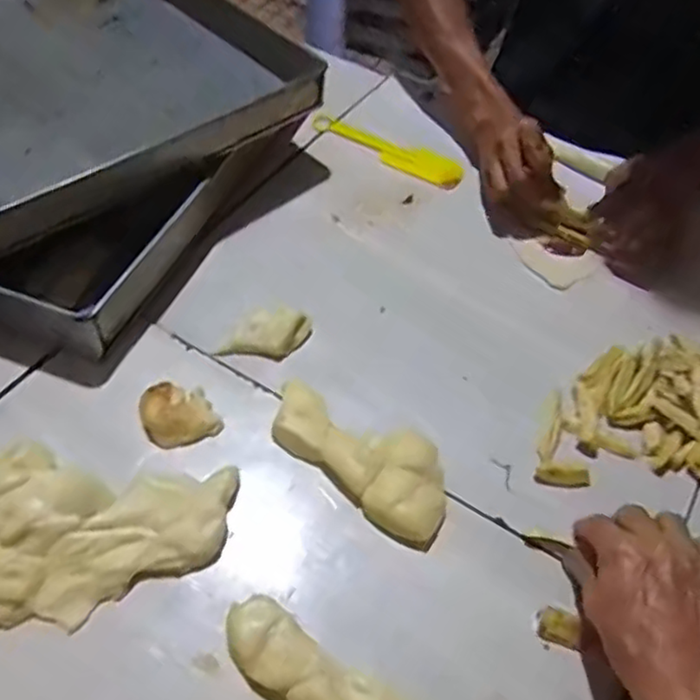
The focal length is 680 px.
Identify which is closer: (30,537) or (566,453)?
(30,537)

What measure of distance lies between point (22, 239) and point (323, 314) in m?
0.259

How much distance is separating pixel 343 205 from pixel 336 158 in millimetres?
82

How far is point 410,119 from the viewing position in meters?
0.902

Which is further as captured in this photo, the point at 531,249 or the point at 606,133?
the point at 606,133

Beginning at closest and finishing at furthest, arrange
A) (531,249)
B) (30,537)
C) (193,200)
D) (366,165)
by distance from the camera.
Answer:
(30,537) < (193,200) < (531,249) < (366,165)

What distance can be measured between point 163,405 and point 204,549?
12.1cm

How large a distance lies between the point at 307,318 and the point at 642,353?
0.298 meters

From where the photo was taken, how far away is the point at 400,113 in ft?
2.954

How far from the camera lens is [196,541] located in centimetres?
47.7

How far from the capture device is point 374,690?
1.400ft

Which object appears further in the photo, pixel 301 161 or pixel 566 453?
pixel 301 161

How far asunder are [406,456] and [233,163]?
1.098 feet

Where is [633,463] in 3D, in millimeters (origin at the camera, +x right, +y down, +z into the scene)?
(227, 91, 544)

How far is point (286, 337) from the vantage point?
59.3cm

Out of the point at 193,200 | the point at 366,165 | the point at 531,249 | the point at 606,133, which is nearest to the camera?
the point at 193,200

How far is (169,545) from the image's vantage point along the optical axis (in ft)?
1.544

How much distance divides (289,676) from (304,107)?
20.26 inches

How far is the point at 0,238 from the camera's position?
53.5cm

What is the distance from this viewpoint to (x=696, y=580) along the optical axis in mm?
407

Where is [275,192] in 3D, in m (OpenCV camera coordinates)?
(-0.083, -0.175, 0.756)

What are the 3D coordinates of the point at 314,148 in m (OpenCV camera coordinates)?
(-0.042, -0.235, 0.792)

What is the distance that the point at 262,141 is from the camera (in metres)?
0.669
